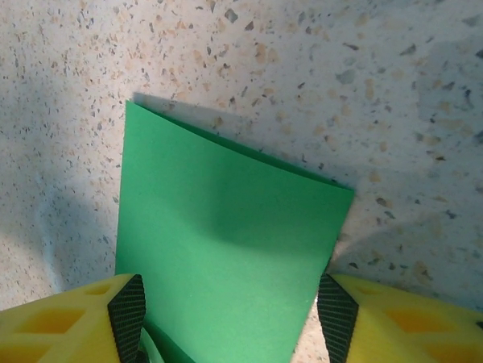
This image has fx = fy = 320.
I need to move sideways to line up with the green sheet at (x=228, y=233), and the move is 1 millimetre to the left.
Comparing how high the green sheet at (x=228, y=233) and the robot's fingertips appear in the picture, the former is higher.
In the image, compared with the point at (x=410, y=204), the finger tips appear lower.
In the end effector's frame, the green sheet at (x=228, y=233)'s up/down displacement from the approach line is 4 millimetres up.
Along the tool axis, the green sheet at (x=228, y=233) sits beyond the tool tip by 22 millimetres.
